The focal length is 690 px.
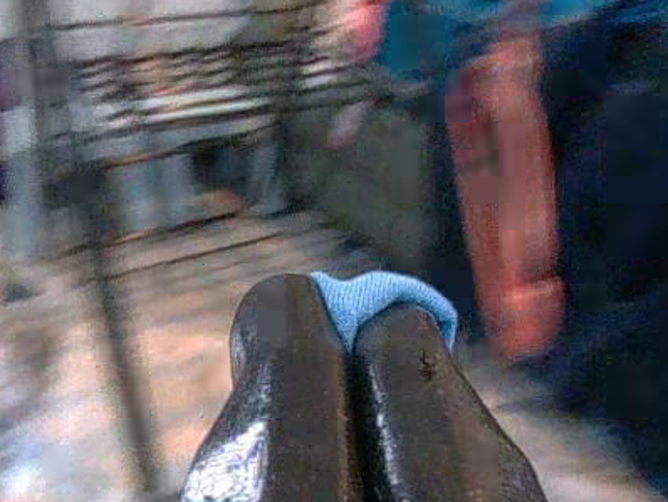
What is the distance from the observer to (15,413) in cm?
107.2

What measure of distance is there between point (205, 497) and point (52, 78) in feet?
2.76

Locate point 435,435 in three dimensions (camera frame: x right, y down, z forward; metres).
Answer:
(0.009, 0.017, 0.063)

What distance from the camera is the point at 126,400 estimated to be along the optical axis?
2.817ft

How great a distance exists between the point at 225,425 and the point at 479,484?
0.02 meters

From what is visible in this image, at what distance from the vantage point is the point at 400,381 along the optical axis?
0.231ft

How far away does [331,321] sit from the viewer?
0.08 m

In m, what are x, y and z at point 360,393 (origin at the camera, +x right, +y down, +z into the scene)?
(0.003, 0.015, 0.072)

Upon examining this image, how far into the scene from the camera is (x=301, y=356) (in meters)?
0.07

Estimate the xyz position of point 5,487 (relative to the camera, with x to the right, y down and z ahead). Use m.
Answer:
(-0.480, 0.346, 0.952)

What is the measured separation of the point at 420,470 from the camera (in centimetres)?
6.0

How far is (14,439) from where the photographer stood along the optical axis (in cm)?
102.9

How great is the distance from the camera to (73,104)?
2.652 ft

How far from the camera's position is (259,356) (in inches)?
2.87
